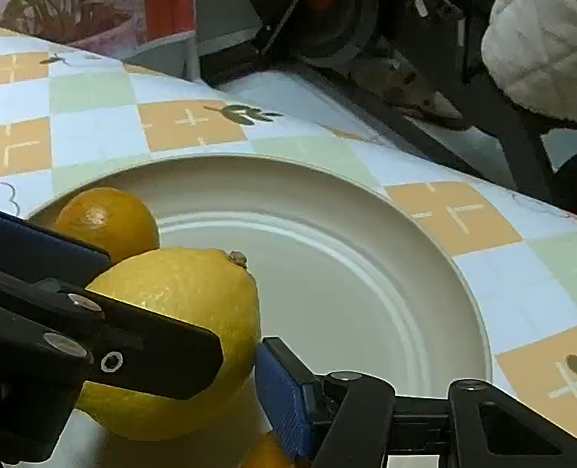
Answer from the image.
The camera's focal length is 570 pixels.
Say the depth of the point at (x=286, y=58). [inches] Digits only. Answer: 51.4
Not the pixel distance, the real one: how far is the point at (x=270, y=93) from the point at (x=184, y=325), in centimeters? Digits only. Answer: 119.2
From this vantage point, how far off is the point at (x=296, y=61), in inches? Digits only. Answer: 50.6
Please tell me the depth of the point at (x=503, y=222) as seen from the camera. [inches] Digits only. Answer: 11.1
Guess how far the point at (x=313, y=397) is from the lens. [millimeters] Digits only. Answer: 107
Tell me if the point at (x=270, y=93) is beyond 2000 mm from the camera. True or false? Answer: False
